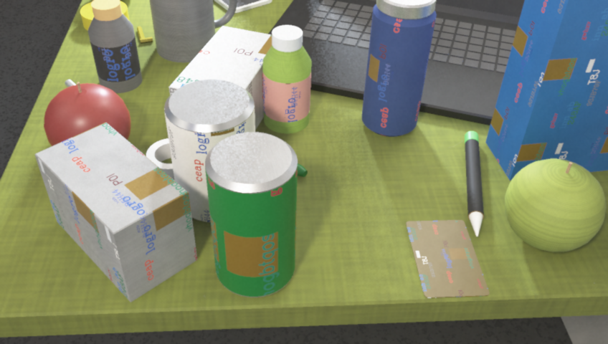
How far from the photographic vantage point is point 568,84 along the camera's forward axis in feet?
1.796

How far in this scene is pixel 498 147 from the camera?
633mm

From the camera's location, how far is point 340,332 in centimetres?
137.8

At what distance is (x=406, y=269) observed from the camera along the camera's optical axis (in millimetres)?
528

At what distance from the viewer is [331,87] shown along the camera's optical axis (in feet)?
2.348

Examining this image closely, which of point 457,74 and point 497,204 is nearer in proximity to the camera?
point 497,204

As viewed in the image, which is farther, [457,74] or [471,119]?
[457,74]

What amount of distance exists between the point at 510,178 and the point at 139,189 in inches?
14.02

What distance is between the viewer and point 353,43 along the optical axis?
2.583 ft

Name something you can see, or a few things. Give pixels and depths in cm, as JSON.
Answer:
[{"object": "marker", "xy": [474, 180], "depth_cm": 59.4}]

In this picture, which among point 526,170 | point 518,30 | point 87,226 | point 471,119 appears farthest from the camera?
point 471,119

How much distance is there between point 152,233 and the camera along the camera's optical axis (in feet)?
1.546

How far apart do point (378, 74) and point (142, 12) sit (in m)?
0.404

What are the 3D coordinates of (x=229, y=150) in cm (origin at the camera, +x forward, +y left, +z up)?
(44.8, 5.3, 1.5)

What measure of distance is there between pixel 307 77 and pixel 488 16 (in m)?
0.346

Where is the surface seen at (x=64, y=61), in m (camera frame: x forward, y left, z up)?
(0.761, 0.291, 0.134)

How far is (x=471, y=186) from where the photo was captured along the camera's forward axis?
0.589 m

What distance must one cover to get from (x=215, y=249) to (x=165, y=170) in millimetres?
136
